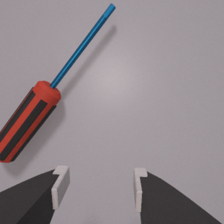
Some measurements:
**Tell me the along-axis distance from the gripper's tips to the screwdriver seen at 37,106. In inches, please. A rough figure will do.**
around 2 inches

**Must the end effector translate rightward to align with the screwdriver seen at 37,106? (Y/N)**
N

